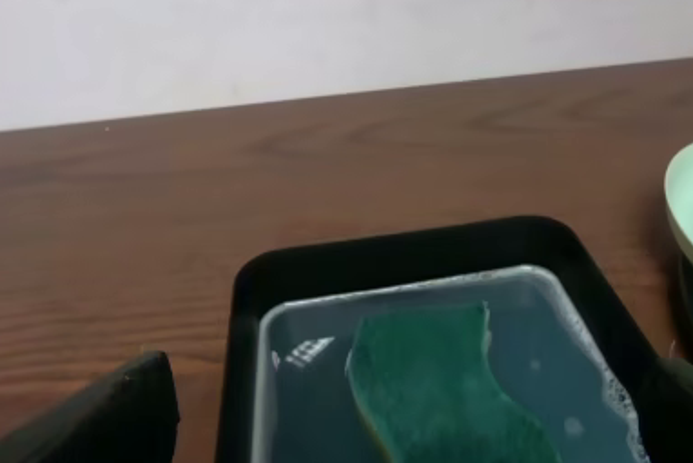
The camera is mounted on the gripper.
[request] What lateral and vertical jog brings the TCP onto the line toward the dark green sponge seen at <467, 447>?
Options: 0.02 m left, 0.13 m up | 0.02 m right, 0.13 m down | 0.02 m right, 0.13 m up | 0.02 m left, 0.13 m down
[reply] 0.02 m right, 0.13 m down
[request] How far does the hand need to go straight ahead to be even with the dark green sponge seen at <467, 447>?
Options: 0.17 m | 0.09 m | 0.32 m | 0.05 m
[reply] 0.09 m
